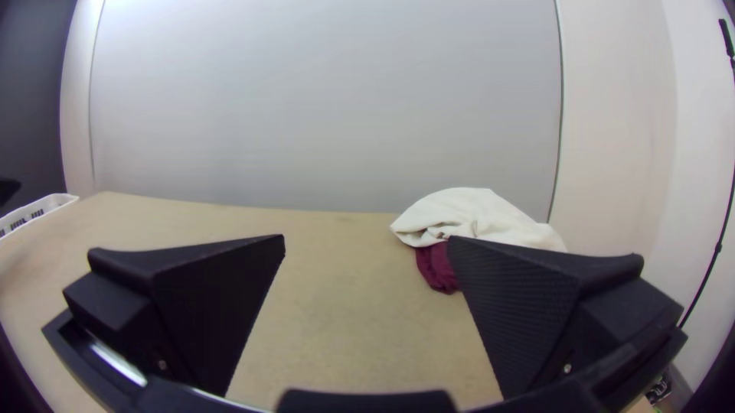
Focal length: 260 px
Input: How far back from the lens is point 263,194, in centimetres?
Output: 69.6 centimetres
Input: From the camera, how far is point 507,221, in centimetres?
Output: 31.2 centimetres
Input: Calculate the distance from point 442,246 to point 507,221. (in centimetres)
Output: 9.7 centimetres
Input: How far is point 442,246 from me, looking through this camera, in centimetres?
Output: 34.3 centimetres
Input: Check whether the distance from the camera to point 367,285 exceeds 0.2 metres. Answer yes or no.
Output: Yes
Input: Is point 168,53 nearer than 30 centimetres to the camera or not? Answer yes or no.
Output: No
